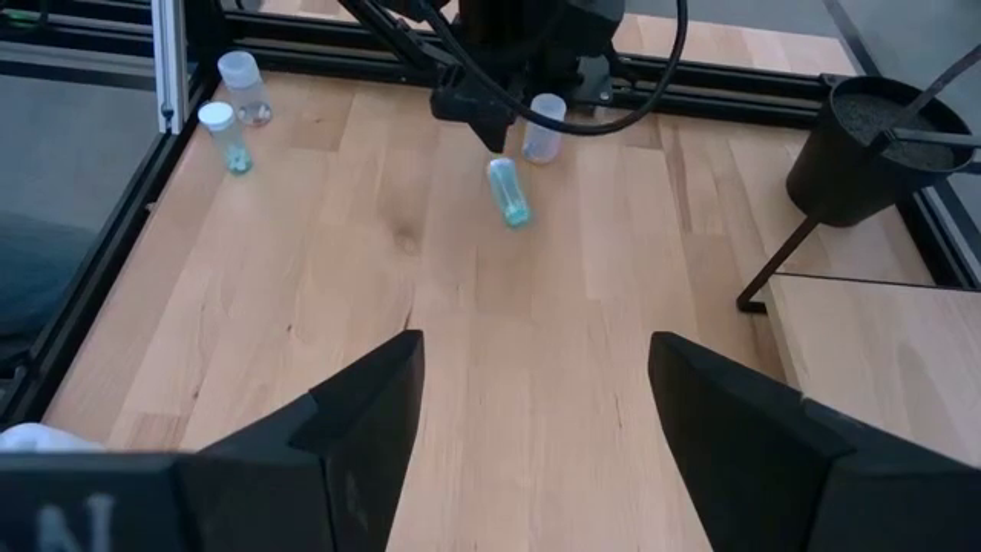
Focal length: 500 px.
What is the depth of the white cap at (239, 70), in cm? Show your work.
Physical size ≈ 3.4 cm
Edge pixels: (233, 51), (244, 86)
Size in pixels = √((244 - 233)² + (86 - 51)²) = 37 px
Distance = focal length · physical size / size in pixels = 500 · 3.4 / 37 = 45.9 cm
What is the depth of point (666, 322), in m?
0.415
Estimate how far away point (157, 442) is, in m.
0.333
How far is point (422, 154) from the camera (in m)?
0.493
